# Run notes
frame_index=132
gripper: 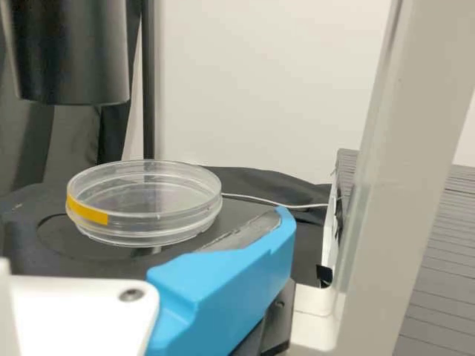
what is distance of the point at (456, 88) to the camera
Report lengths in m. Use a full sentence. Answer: The depth of the point at (456, 88) is 0.097 m.
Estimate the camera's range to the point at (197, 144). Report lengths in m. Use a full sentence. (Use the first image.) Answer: Judging by eye, the point at (197, 144) is 0.825 m from the camera.
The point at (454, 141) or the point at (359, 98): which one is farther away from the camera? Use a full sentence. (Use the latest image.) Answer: Of the point at (454, 141) and the point at (359, 98), the one with the larger depth is the point at (359, 98).
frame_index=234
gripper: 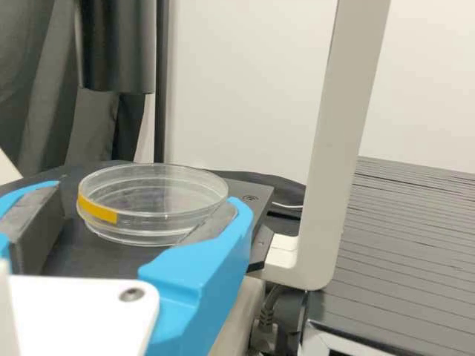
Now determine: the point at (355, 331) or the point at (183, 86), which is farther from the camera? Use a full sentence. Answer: As for the point at (355, 331) and the point at (183, 86), the farther away is the point at (183, 86).
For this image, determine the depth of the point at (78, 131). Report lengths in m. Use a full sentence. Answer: Measured from the camera, the point at (78, 131) is 0.833 m away.
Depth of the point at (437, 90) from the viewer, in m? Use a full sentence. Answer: Relative to the camera, the point at (437, 90) sits at a depth of 0.689 m.
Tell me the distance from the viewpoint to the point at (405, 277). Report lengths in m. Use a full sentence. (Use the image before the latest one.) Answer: Seen from the camera, the point at (405, 277) lies at a depth of 0.121 m.
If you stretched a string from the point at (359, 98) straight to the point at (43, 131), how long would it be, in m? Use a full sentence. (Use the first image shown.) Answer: The direct distance between the point at (359, 98) and the point at (43, 131) works out to 0.682 m.
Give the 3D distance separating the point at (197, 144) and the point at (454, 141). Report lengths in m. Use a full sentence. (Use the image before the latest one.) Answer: Measured in 3D, the distance from the point at (197, 144) to the point at (454, 141) is 0.745 m.
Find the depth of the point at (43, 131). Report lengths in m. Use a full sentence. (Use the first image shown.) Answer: The camera sees the point at (43, 131) at a depth of 0.744 m.
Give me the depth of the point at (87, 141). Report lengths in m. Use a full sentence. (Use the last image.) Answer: The camera sees the point at (87, 141) at a depth of 0.853 m.
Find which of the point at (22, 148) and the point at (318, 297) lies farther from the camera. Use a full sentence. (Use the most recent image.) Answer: Measured from the camera, the farther of the point at (22, 148) and the point at (318, 297) is the point at (22, 148).
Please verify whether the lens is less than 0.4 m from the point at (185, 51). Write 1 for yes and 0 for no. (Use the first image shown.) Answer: 0
